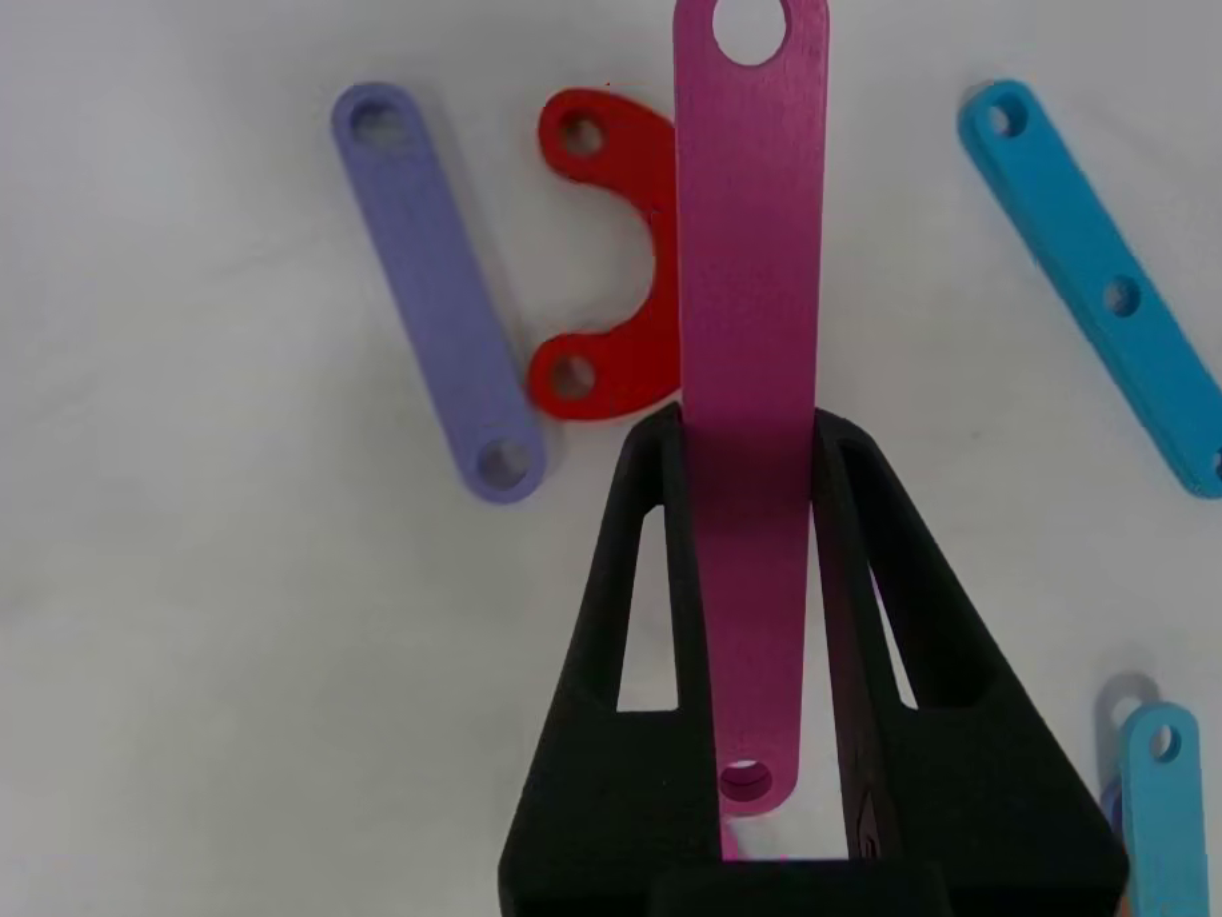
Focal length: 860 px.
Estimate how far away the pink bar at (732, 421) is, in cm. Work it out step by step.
Real size: about 1.9 cm
Opposite edges: (681, 421), (814, 421)
Size in the image = 814 - 681 = 133 px
Depth = focal length * real size / size in the image = 860 * 1.9 / 133 = 12.3 cm
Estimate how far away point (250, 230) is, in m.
0.173
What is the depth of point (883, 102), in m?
0.201
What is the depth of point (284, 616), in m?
0.176
